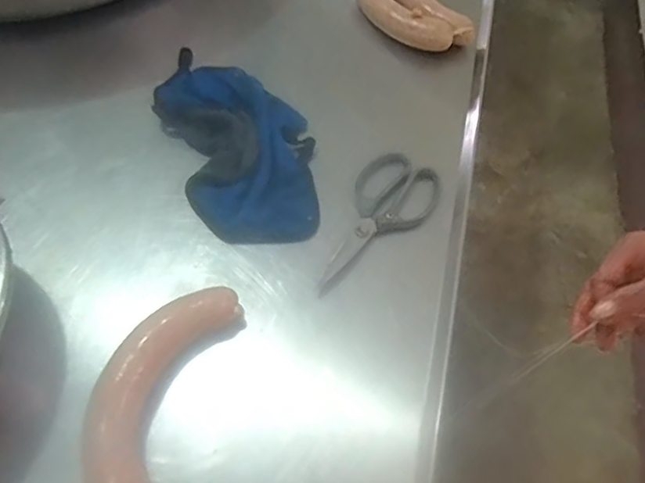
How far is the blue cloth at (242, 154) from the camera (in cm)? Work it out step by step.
Edges: (187, 47), (263, 243)
Actual size across the line of sight ≈ 24.6 cm
Size in the image = √((263 - 187)² + (243 - 47)²) = 210 px
Focal length ≈ 540 px
Depth = focal length · actual size / size in the image = 540 · 24.6 / 210 = 63.3 cm
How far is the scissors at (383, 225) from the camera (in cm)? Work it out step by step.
Edges: (320, 279), (440, 193)
Actual size across the line of sight ≈ 16.5 cm
Size in the image = √((440 - 320)² + (279 - 193)²) = 148 px
Depth = focal length · actual size / size in the image = 540 · 16.5 / 148 = 60.2 cm
